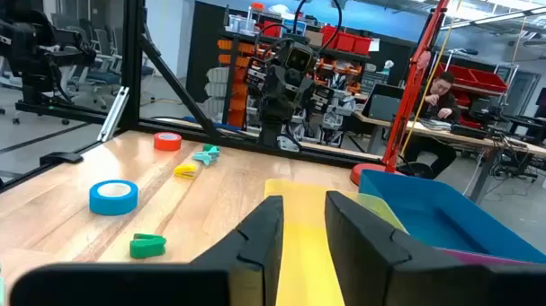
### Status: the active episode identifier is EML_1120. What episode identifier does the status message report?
The reported episode identifier is EML_1120.

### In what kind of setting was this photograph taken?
A robotics workshop or laboratory.

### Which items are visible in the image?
Tape rolls, small clips, a yellow sheet, a blue tray, gripper fingers, robotic equipment, bins and a person.

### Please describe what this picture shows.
The picture shows a view past two dark gripper fingers of a wooden work surface holding several small colourful items and a blue tray, with robotic equipment and a seated person in the background.

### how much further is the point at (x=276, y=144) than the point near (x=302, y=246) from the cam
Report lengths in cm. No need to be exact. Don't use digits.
Thirty-six centimetres.

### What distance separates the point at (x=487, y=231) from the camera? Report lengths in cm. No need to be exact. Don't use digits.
Forty-five centimetres.

